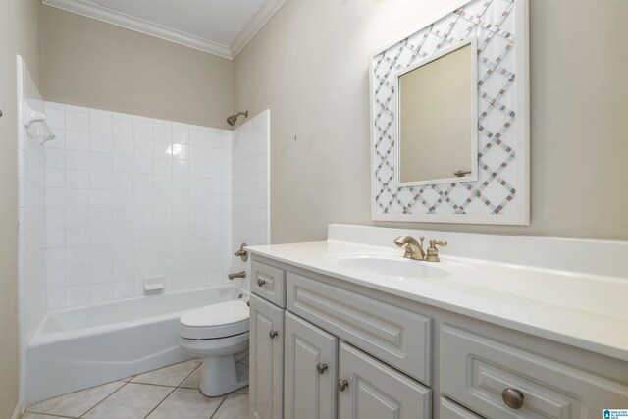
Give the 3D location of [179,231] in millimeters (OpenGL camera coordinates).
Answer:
(-1202, -192, -2631)

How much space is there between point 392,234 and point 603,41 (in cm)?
85

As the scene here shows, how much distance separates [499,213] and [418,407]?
2.09ft

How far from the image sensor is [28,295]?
65.9 inches

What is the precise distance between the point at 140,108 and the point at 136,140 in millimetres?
278

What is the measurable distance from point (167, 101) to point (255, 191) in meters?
1.15

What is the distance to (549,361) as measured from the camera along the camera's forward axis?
47 cm

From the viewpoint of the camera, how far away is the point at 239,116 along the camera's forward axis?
9.04 feet

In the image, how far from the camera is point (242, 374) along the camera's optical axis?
6.02ft

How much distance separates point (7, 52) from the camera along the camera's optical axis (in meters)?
1.37

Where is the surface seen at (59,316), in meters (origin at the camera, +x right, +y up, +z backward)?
(-1.78, -0.75, -2.07)

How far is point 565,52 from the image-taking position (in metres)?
0.82

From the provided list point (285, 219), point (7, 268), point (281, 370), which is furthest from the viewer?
point (285, 219)

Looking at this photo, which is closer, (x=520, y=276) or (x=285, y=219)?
(x=520, y=276)

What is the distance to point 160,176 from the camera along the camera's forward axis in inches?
100

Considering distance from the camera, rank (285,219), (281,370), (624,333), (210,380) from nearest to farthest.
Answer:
(624,333) → (281,370) → (210,380) → (285,219)

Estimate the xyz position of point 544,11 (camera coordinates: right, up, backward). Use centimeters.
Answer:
(67, 58, -87)

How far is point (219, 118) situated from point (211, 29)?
0.74 metres

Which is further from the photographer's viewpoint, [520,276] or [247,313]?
[247,313]

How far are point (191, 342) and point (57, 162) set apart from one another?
1.68 meters

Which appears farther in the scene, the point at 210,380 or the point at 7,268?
the point at 210,380

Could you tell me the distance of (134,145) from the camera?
2441 mm

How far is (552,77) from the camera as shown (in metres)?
0.84
